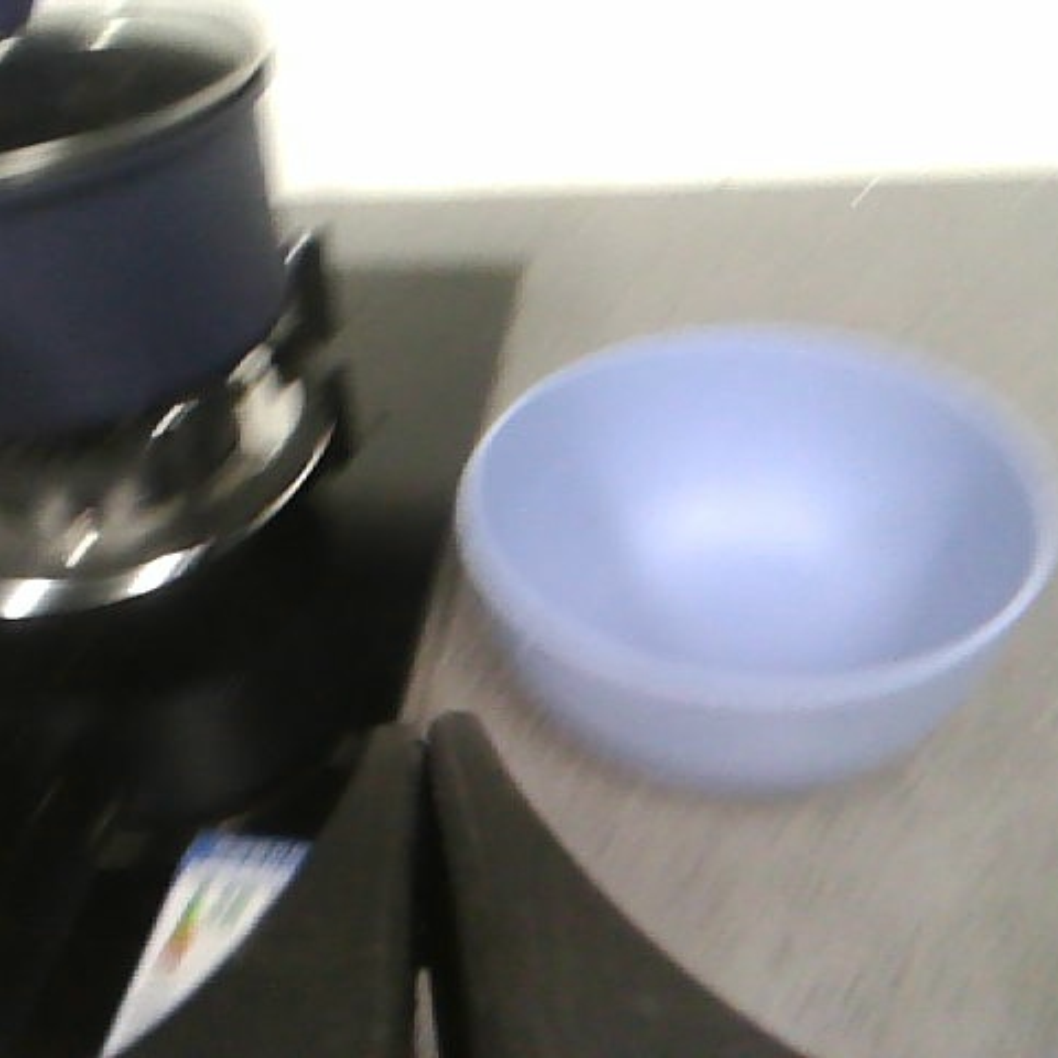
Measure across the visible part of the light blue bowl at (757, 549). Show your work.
Real size ≈ 14.9 cm
Edge pixels: (532, 391), (969, 693)
Size in the image = sqrt((969 - 532)^2 + (693 - 391)^2) = 531 px
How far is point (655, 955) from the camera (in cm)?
7.2
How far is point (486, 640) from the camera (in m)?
0.36
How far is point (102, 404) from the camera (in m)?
0.35
